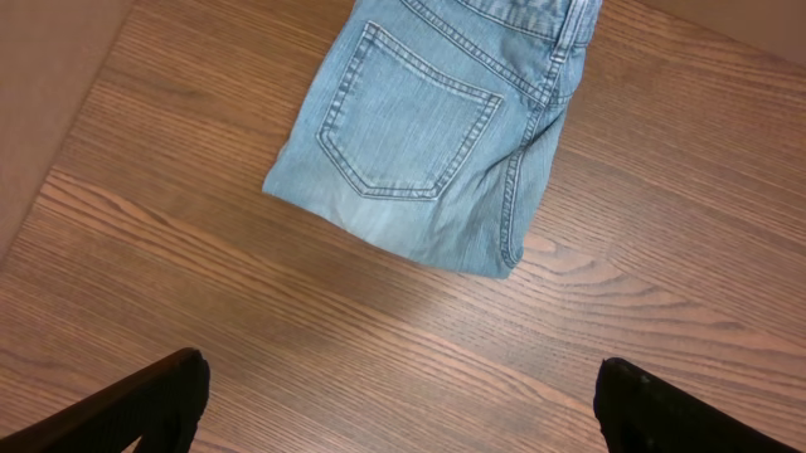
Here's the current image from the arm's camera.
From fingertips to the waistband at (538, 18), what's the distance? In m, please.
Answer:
0.330 m, roughly.
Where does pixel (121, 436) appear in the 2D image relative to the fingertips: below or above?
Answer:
Pixel (121, 436) appears below the fingertips in the 2D image.
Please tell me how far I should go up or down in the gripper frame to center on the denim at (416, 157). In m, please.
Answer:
You'd move 0.026 m down.
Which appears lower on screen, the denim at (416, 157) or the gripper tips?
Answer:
In the picture, the gripper tips appear lower than the denim at (416, 157).
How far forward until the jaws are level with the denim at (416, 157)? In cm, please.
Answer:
I'd say 26.4 cm.
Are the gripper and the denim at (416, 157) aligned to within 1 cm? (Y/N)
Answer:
N.
